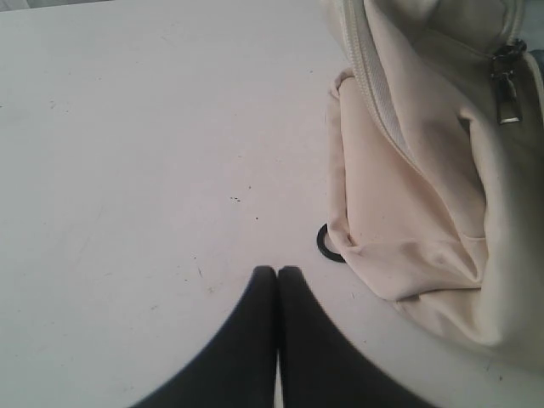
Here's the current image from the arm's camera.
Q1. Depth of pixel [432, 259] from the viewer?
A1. 22 centimeters

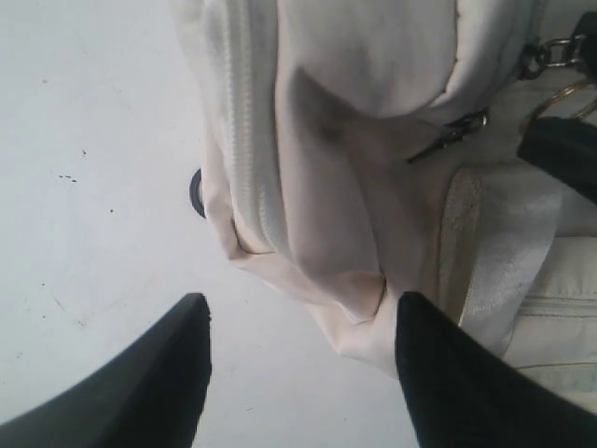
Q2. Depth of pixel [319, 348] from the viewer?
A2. 28 centimeters

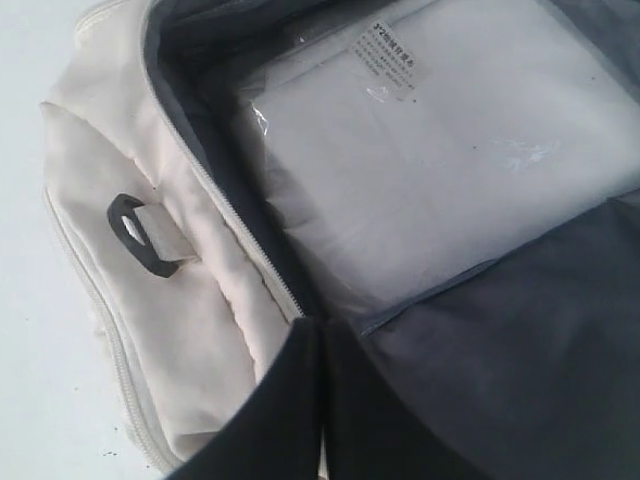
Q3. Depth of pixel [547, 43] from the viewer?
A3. 35 centimeters

